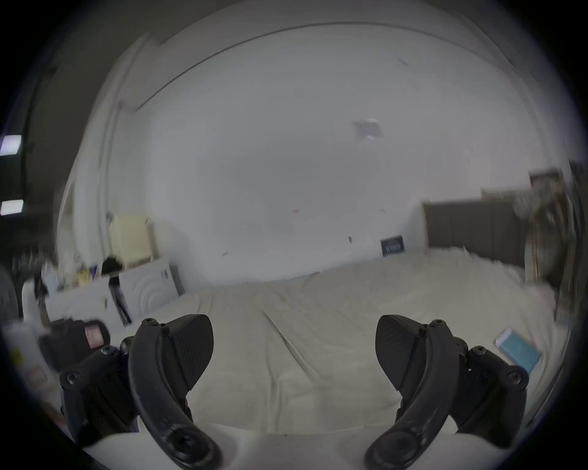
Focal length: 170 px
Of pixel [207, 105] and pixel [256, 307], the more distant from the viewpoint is pixel [207, 105].
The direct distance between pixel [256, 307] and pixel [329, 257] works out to 2.0 ft.
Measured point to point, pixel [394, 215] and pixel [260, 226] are 3.2 ft apart.
